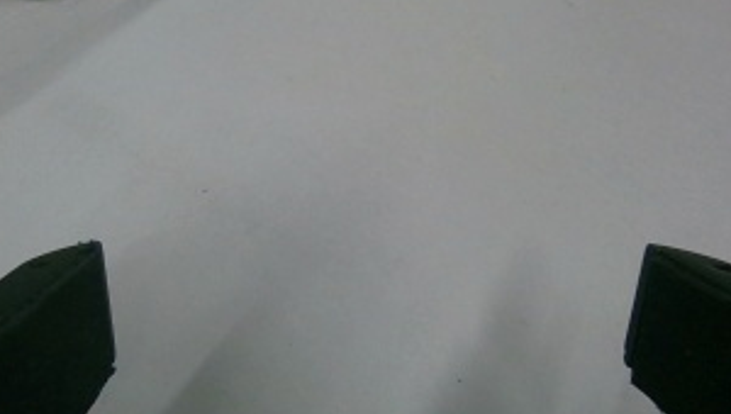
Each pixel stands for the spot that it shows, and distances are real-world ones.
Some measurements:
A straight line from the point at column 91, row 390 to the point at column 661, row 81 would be 205mm long.
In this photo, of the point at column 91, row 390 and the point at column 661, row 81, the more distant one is the point at column 661, row 81.
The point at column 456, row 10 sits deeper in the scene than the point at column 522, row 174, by 44mm.
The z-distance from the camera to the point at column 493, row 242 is 148mm.
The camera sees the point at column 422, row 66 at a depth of 186mm.
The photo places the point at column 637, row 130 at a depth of 183mm.
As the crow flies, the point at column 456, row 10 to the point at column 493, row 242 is 103mm.
